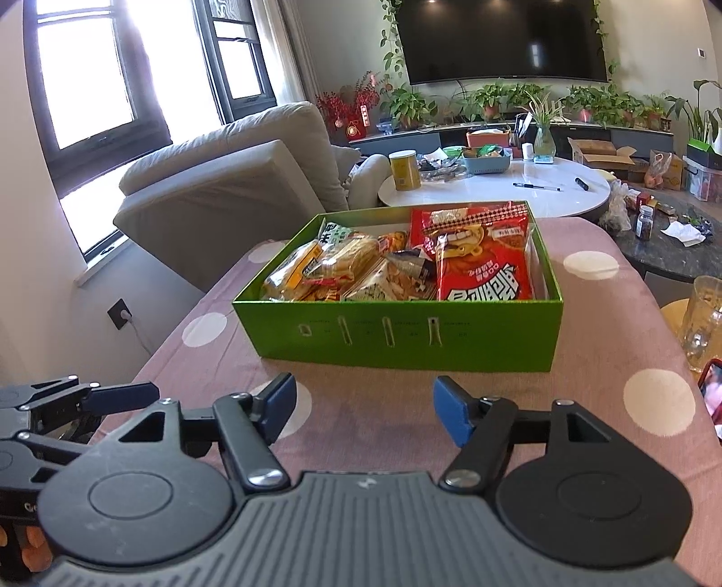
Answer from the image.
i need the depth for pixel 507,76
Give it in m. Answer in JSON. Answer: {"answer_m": 1.870}
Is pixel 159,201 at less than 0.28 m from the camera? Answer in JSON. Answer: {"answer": false}
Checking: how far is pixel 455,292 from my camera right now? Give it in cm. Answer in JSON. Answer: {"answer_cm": 24.0}
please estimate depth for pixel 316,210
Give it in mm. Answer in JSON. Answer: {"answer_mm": 707}
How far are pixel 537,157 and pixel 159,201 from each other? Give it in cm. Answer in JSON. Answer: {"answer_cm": 120.1}
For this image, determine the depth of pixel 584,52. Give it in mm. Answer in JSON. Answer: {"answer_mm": 1552}
